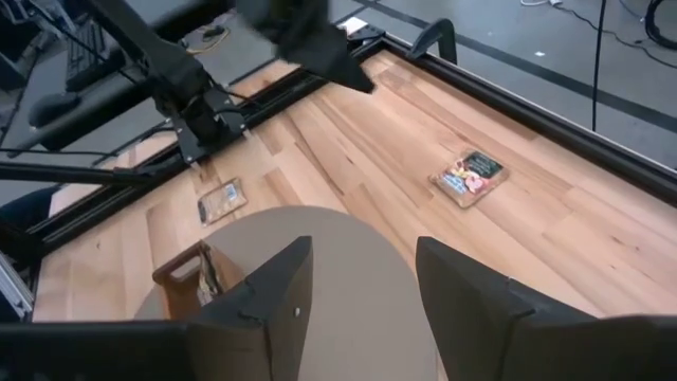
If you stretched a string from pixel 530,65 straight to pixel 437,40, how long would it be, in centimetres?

151.4 cm

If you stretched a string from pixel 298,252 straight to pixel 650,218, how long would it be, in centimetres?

39.4 cm

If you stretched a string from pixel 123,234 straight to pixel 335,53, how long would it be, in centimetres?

48.2 cm

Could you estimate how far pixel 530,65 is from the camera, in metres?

1.782 m

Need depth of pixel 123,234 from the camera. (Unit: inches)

22.1 in

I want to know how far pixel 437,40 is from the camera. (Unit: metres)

0.594 m

